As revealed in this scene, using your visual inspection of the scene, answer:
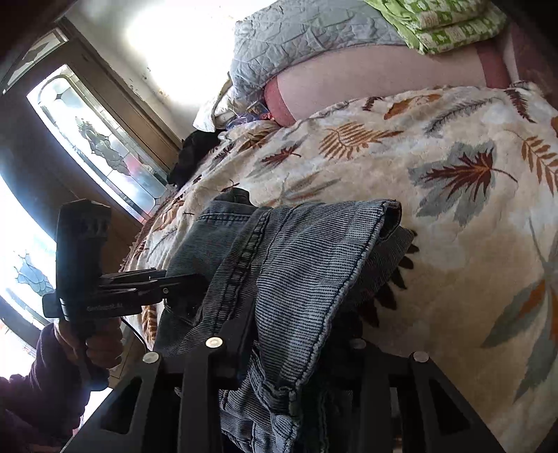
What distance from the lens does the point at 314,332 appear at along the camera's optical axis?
3.12 inches

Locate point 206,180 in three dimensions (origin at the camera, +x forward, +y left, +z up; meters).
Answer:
(0.507, 0.195, 0.169)

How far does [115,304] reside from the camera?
0.391 ft

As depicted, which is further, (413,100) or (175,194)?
(175,194)

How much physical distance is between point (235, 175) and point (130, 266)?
0.44 m

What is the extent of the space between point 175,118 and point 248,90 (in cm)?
86.7

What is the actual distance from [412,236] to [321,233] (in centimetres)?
11.6

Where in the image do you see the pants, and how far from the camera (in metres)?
(296, 251), 0.116 metres

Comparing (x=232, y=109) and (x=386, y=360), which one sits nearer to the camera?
(x=386, y=360)

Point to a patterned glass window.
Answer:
(98, 146)

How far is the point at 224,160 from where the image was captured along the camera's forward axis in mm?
615

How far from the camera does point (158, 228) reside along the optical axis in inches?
24.95

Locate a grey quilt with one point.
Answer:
[296,42]

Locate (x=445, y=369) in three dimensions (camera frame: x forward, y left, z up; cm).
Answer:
(9.7, -11.3, -8.6)

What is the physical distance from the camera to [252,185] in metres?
0.43

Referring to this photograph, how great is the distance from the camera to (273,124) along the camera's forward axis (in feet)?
2.16

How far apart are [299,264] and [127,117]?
4.899 ft

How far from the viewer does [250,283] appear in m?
0.14

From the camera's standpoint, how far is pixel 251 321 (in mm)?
95

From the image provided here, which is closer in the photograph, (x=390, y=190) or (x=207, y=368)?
(x=207, y=368)
